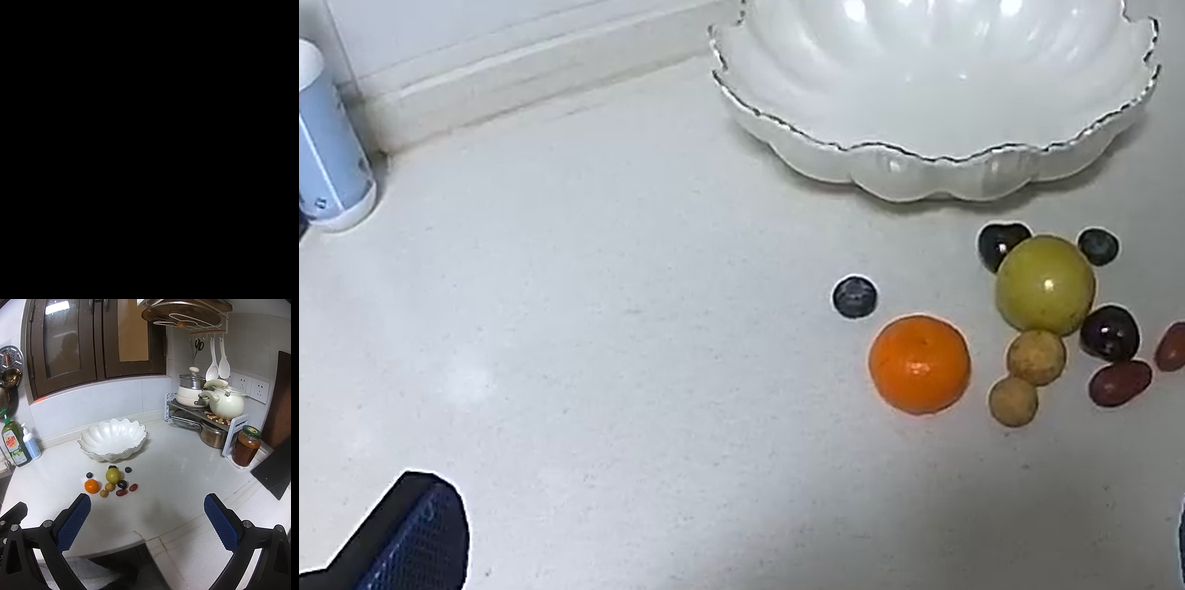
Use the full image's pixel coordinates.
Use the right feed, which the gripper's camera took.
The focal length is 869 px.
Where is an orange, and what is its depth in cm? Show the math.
Pixel: (920, 364)
Opposite edges: (867, 364), (970, 364)
Span in the image = 970 - 867 = 103 px
True span: about 4.6 cm
Distance = focal length * true span / span in the image = 869 * 4.6 / 103 = 38.8 cm
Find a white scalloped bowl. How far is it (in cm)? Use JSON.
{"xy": [933, 80], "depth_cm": 60.1}
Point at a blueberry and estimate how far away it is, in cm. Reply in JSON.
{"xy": [856, 295], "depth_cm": 43.9}
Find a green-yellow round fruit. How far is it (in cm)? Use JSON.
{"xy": [1042, 281], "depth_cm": 39.7}
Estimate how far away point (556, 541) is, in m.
0.352
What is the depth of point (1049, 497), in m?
0.351
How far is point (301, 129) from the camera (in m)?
0.483
